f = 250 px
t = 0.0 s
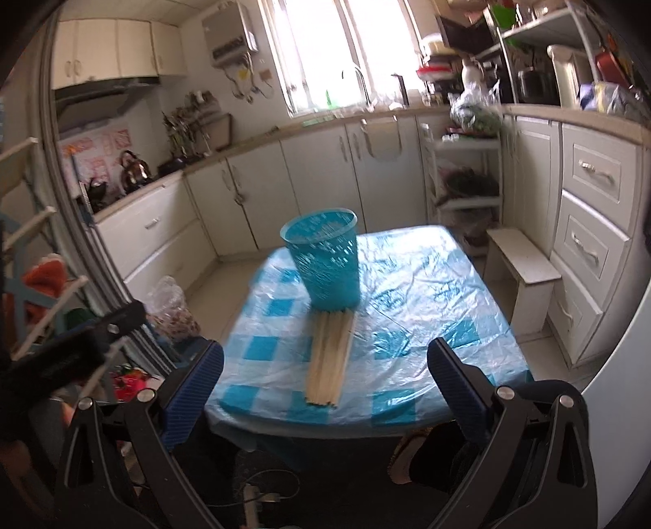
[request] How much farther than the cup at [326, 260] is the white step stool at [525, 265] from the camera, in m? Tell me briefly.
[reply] The gap is 0.254 m.
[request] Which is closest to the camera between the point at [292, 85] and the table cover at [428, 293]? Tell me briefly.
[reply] The table cover at [428, 293] is in front.
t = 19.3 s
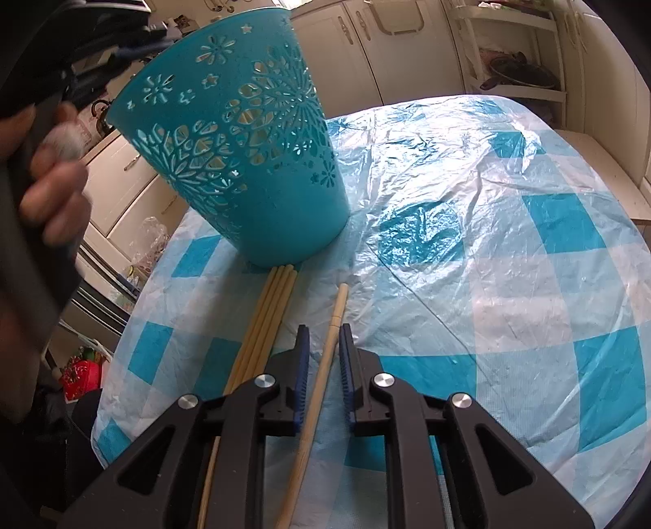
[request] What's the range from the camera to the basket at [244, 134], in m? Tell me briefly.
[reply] The camera is 0.103 m from the basket at [244, 134].
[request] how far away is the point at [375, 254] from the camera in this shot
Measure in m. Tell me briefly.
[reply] Roughly 0.156 m from the viewpoint.
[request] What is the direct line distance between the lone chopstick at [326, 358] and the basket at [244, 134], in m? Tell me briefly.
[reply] That's roughly 0.119 m.
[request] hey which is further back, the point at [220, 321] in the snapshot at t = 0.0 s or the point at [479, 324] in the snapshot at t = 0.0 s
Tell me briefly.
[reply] The point at [220, 321] in the snapshot at t = 0.0 s.
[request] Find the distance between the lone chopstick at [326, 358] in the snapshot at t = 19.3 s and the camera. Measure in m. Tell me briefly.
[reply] Depth: 0.124 m.
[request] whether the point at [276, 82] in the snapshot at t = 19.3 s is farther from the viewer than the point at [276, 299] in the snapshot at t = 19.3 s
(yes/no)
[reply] no
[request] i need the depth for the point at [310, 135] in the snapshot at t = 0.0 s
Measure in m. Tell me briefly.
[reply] Roughly 1.186 m.
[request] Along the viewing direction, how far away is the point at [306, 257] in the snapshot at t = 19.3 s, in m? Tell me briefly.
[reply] About 0.176 m from the camera.
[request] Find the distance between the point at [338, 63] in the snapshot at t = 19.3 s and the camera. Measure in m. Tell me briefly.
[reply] About 0.756 m.
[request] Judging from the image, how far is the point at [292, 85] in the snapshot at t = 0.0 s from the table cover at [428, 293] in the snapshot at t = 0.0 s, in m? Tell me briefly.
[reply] That's roughly 1.845 m.
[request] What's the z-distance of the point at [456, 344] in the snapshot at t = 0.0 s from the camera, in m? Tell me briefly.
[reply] Around 0.324 m.
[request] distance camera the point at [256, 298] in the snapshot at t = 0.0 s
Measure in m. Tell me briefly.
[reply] Close to 0.547 m.
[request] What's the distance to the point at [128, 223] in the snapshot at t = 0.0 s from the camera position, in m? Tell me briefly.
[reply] Depth: 1.006 m.
